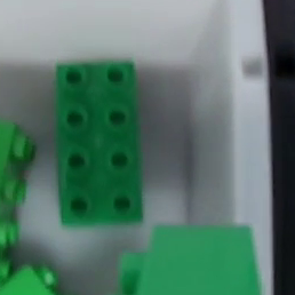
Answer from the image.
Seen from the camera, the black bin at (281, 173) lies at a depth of 13 centimetres.
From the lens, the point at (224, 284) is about 7 centimetres away.
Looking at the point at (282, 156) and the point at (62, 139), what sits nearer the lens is the point at (282, 156).
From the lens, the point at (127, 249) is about 19 centimetres away.
